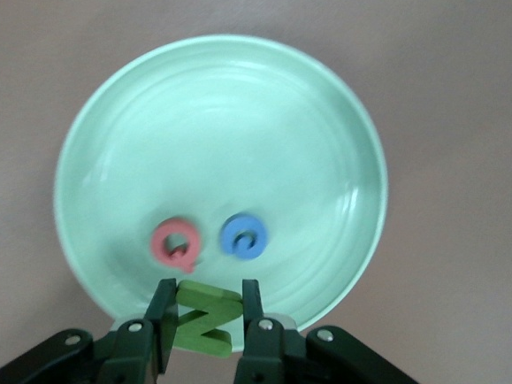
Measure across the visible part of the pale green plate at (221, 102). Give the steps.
Real size ≈ 19.5 cm
Edges: (55, 174), (388, 187)
Size in the image = sqrt((388 - 55)^2 + (187 - 174)^2) = 333 px
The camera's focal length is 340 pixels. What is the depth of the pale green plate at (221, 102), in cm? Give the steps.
Distance = focal length * real size / size in the image = 340 * 19.5 / 333 = 19.9 cm
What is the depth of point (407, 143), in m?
0.231
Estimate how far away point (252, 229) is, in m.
0.226
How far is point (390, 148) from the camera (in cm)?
23.1
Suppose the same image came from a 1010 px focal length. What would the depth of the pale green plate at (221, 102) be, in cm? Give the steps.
Distance = focal length * real size / size in the image = 1010 * 19.5 / 333 = 59.1 cm
